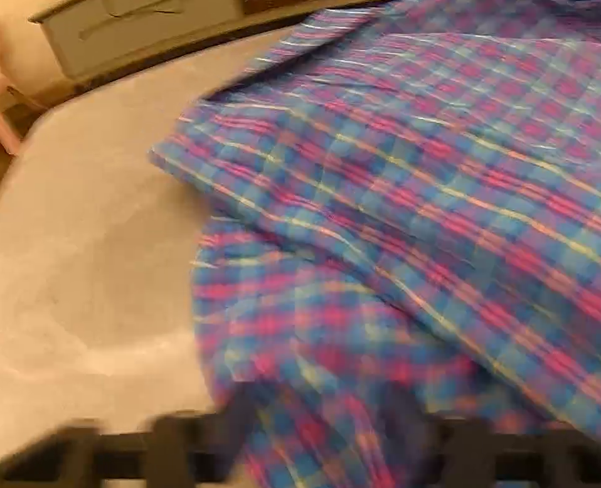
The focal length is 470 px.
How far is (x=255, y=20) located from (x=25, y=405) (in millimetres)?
1403

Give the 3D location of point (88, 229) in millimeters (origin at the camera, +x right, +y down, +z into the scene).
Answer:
(-147, -13, 301)

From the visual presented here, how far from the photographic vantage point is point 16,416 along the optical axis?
0.667 ft

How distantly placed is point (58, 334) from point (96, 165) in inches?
6.93

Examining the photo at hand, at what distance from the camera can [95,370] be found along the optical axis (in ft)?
0.699

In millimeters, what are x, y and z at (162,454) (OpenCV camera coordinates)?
(-27, 39, 79)

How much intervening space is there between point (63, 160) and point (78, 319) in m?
0.219

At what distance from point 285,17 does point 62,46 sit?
30.99 inches

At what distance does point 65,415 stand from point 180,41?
1.427 metres

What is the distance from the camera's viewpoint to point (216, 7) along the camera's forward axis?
4.344 ft

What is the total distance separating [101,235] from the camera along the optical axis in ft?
0.955

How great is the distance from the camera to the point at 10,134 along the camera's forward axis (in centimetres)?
159.3

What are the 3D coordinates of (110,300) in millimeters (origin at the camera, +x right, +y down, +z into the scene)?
(-107, 30, 246)

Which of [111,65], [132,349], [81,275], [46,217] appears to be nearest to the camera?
[132,349]

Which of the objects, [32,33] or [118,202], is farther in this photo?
[32,33]

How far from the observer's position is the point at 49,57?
1.659 meters

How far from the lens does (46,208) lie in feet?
1.129

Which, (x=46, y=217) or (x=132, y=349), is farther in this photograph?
(x=46, y=217)

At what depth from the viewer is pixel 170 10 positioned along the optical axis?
131.0cm

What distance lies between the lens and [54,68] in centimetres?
169.9

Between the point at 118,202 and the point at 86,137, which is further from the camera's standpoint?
the point at 86,137

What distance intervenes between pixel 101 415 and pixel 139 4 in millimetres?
1444

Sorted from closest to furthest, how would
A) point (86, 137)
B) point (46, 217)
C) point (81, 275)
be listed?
point (81, 275) < point (46, 217) < point (86, 137)
